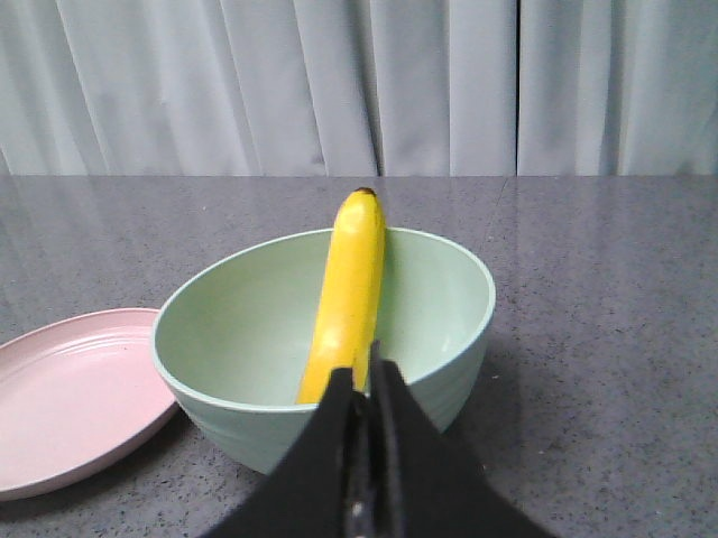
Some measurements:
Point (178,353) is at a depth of 13.0 in.
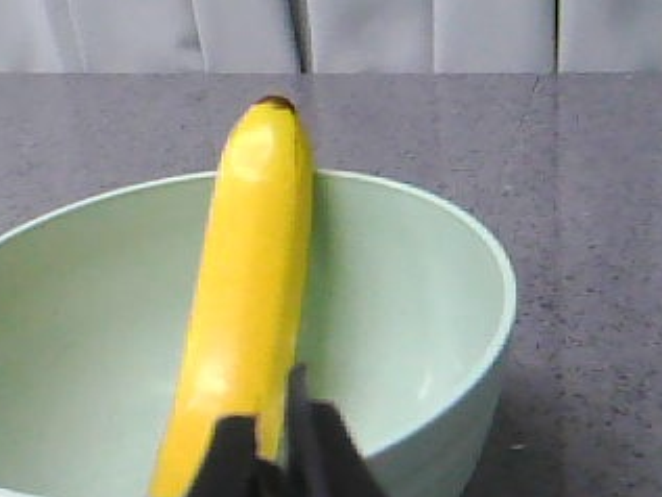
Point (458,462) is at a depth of 11.3 in.
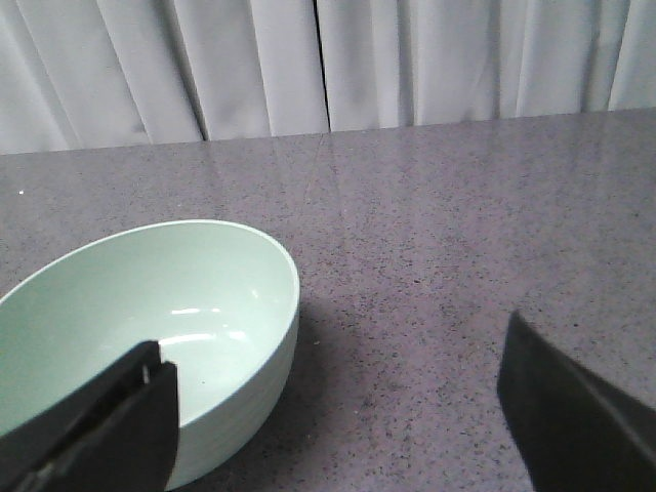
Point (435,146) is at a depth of 26.5 in.
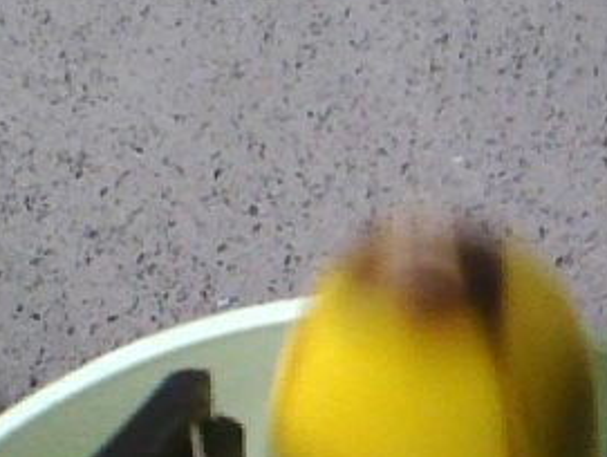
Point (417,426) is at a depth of 4.1 in.
